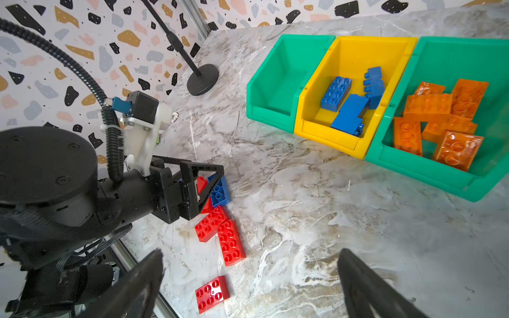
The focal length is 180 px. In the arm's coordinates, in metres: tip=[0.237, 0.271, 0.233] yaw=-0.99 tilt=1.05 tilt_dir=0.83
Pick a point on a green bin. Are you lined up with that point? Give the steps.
Green bin: at (413, 173)
Going straight down, the gripper lands at: (308, 268)
Error right in the picture ≈ 0.156 m
Error up in the picture ≈ 0.101 m
Picture right, in the arm's axes = (cos(yaw), sin(yaw)) = (cos(-0.99), sin(-0.99)) = (0.549, -0.836)
Picture up, in the arm's axes = (-sin(yaw), cos(yaw)) = (0.836, 0.549)
Move = error right × picture right + error up × picture up = 0.156 × (0.549, -0.836) + 0.101 × (0.836, 0.549) = (0.170, -0.075) m
Target = tip + move = (0.237, 0.271) + (0.170, -0.075) = (0.407, 0.196) m
Distance to move = √(0.170² + (-0.075)²) = 0.186 m
Lined up (within 0.02 m)? 0.186 ≥ 0.02, so no
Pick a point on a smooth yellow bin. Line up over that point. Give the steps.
Smooth yellow bin: at (325, 137)
Going straight down, the gripper lands at: (308, 268)
Error right in the picture ≈ 0.060 m
Error up in the picture ≈ 0.176 m
Picture right, in the arm's axes = (cos(yaw), sin(yaw)) = (cos(-0.99), sin(-0.99)) = (0.549, -0.836)
Picture up, in the arm's axes = (-sin(yaw), cos(yaw)) = (0.836, 0.549)
Move = error right × picture right + error up × picture up = 0.060 × (0.549, -0.836) + 0.176 × (0.836, 0.549) = (0.180, 0.046) m
Target = tip + move = (0.237, 0.271) + (0.180, 0.046) = (0.417, 0.317) m
Distance to move = √(0.180² + 0.046²) = 0.186 m
Lined up already (within 0.02 m)? 0.186 ≥ 0.02, so no
